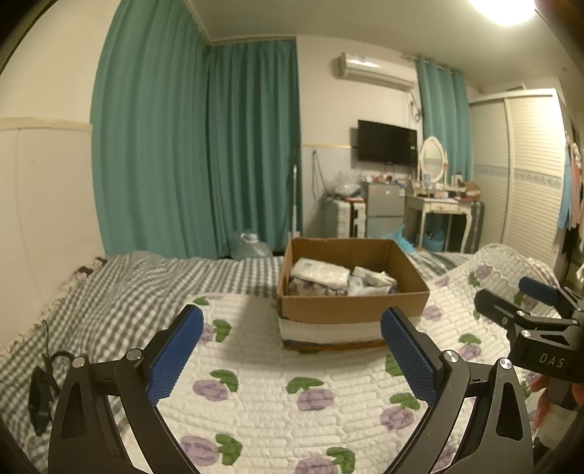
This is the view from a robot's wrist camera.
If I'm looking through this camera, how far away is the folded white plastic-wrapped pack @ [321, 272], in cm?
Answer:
30.3
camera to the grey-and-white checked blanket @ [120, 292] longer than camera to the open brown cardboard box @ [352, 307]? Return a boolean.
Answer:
true
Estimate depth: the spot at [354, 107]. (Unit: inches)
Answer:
74.7
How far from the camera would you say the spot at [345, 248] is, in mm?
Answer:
439
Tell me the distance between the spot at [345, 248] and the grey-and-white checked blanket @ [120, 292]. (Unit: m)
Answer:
0.456
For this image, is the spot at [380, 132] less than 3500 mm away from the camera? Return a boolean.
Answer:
true
